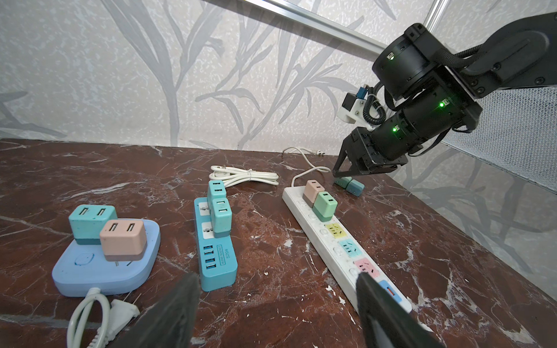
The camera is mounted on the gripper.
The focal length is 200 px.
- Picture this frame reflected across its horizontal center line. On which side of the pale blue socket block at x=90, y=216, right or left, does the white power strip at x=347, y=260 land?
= right
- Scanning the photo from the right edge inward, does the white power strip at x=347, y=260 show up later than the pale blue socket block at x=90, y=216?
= no
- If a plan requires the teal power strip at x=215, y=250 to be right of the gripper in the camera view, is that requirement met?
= no
